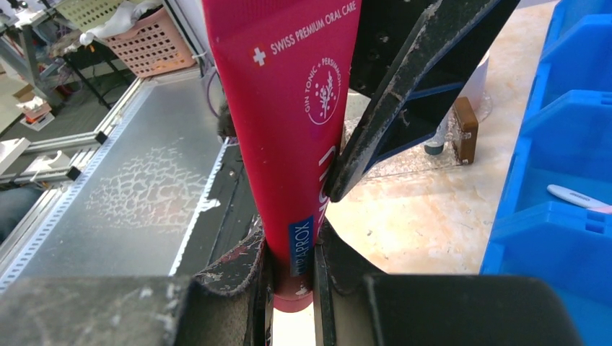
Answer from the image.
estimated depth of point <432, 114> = 0.133 m.
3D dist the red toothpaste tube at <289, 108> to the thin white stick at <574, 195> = 0.432 m.
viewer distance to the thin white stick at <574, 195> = 0.359 m.
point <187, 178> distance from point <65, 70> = 3.590 m.
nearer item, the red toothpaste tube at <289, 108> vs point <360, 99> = The red toothpaste tube at <289, 108>.
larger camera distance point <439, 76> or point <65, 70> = Point <65, 70>.
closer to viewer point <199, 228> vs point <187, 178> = Point <199, 228>.
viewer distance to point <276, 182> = 0.080 m.
